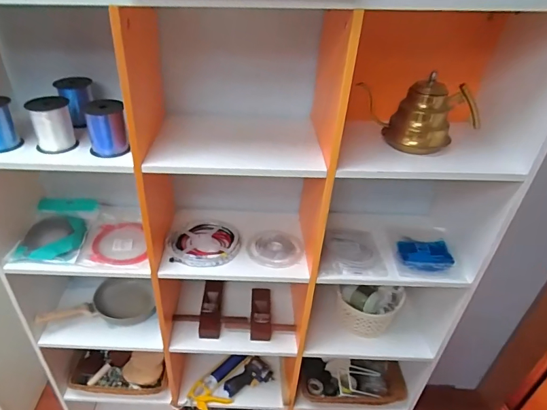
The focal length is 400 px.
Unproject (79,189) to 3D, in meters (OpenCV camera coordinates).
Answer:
(-0.573, -0.043, 1.133)

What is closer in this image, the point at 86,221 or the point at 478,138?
the point at 478,138

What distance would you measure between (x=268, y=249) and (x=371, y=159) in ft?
1.138

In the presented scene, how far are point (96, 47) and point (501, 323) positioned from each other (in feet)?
6.167

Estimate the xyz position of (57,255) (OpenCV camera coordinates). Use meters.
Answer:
(-0.575, 0.137, 1.000)

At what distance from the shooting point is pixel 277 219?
1.172 m

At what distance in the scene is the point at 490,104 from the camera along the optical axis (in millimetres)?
947

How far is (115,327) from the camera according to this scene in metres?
1.165

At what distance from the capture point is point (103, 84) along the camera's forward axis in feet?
3.352

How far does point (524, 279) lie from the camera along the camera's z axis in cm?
173.6

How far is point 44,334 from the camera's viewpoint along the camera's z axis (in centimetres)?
113.4

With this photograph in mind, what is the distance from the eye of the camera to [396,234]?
3.705 feet

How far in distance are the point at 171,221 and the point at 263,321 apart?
40.5 centimetres

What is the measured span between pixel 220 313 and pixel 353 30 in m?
0.887

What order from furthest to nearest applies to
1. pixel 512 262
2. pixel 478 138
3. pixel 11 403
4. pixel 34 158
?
pixel 512 262
pixel 11 403
pixel 478 138
pixel 34 158

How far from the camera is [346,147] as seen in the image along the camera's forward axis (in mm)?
959

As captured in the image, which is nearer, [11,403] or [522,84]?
[522,84]

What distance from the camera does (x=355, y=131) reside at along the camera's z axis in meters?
0.964

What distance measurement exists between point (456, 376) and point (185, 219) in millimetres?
1567

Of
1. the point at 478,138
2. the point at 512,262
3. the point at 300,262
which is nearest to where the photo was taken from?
the point at 478,138

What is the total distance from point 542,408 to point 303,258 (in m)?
1.015

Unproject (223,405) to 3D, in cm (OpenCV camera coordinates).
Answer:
(-17.4, 69.6, 131.0)

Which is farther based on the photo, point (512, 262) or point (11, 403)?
point (512, 262)
